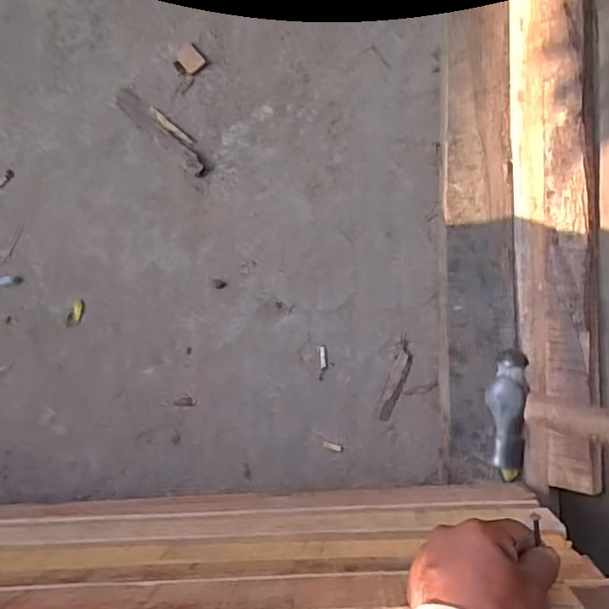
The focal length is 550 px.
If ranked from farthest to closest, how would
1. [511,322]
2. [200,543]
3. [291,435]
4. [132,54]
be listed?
[132,54] → [291,435] → [511,322] → [200,543]

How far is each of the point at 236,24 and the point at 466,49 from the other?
43.0 cm

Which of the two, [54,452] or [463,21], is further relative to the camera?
[54,452]

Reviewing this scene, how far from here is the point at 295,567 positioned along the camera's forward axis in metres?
0.529

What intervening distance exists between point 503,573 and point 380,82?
87.9 cm

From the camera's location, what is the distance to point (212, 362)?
101.4cm

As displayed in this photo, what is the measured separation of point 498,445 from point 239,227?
725mm

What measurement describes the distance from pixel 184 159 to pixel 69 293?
1.101 feet

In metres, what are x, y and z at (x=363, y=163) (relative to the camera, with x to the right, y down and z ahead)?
(0.107, -0.255, 1.006)

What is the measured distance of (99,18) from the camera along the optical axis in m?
1.078

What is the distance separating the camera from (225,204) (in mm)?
1024

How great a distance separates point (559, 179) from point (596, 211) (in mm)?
72

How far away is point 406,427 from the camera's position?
37.50 inches

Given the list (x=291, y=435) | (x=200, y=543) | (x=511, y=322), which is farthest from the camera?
(x=291, y=435)

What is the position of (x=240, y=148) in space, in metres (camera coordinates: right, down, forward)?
(-0.120, -0.292, 1.037)

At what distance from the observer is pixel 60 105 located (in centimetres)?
107.9

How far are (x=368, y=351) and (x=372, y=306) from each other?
0.080 m

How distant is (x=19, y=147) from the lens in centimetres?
107.6

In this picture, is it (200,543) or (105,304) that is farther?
(105,304)

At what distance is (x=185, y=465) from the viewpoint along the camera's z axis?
0.988 metres

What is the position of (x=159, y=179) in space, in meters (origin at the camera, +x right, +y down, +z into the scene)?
(-0.271, -0.233, 1.035)

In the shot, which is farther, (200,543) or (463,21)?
(463,21)

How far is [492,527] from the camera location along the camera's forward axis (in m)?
0.367
